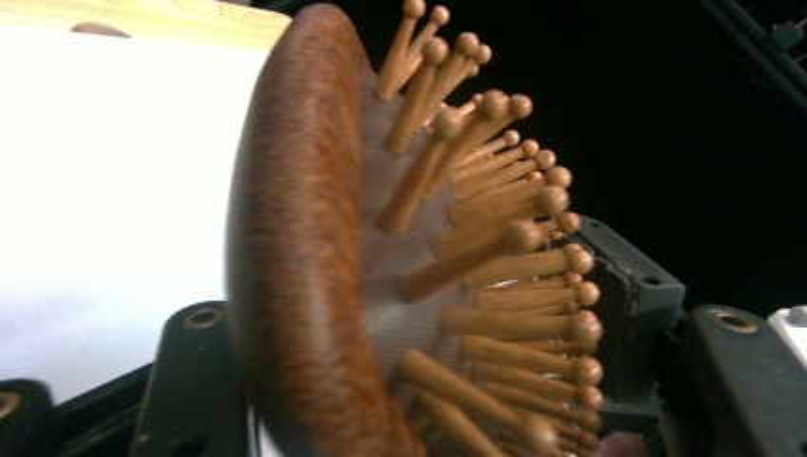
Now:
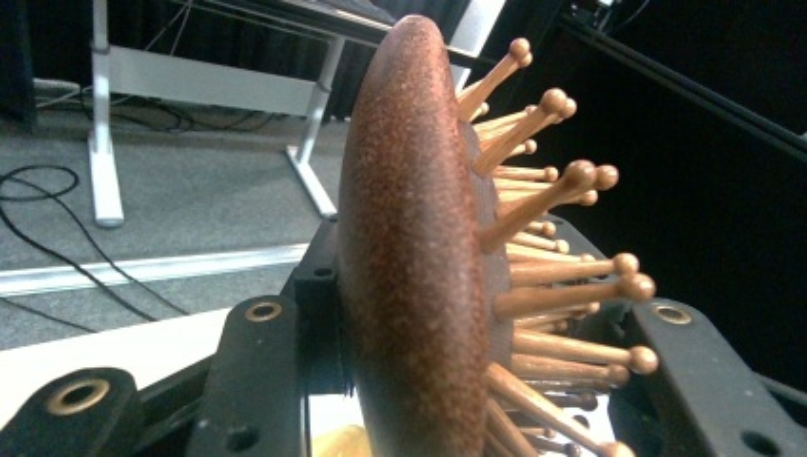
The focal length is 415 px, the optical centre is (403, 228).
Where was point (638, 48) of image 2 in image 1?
out of view
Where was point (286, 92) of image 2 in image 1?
out of view
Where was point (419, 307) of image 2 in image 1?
moved
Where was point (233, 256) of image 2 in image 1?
out of view
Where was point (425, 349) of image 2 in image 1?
moved
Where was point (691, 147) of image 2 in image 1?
out of view
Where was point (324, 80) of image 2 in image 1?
out of view
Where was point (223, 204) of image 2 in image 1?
out of view
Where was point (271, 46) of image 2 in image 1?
out of view
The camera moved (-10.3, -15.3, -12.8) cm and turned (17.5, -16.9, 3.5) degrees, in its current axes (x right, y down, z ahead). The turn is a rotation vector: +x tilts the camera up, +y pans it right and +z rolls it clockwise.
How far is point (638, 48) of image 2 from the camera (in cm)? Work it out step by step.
In image 1: out of view, so can't triangulate
Depth ≈ 111.2 cm
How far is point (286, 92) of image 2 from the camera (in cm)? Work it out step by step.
In image 1: out of view, so can't triangulate
Depth ≈ 160.9 cm
